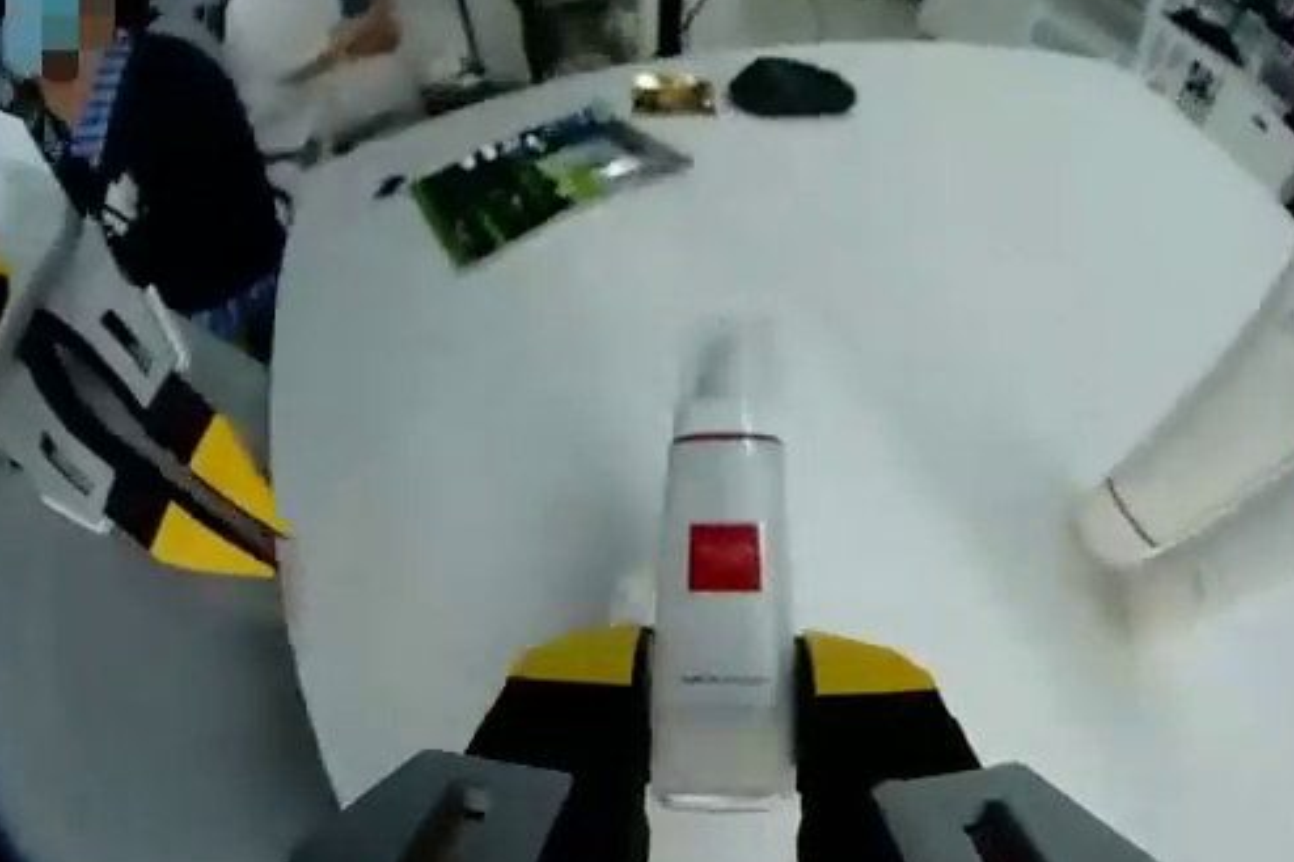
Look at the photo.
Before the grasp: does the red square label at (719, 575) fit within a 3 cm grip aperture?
yes
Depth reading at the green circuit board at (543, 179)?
I'd estimate 32.3 cm.
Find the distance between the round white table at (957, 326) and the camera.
Roughly 28.2 cm.
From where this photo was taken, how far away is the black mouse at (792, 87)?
The camera is 38.3 cm from the black mouse at (792, 87).
